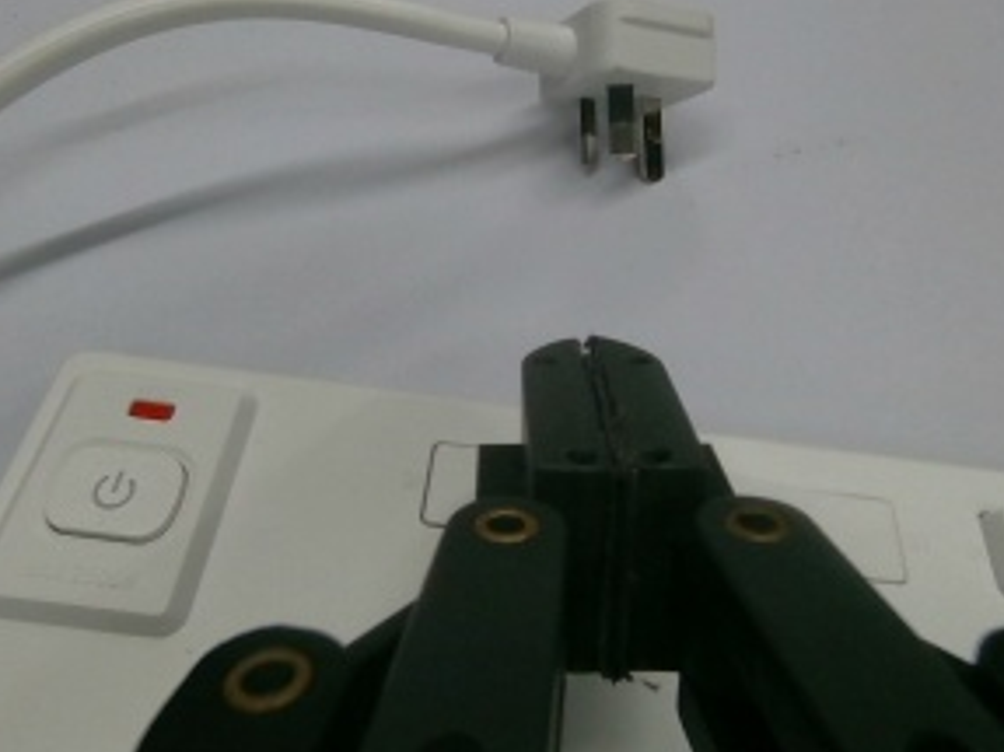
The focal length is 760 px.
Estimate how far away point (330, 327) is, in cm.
16.1
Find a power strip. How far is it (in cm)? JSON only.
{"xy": [215, 501], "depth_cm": 11.0}
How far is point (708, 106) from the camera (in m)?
0.215
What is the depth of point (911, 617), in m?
0.111
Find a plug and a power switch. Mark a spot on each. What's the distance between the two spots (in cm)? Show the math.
Plug: at (624, 61), depth ≈ 17.0 cm
Power switch: at (117, 484), depth ≈ 10.9 cm
Difference across the image ≈ 11.8 cm
Depth difference = 17.0 - 10.9 = 6.1 cm
Distance = sqrt(difference across the image^2 + depth difference^2) = sqrt(11.8^2 + 6.1^2) = 13.3 cm
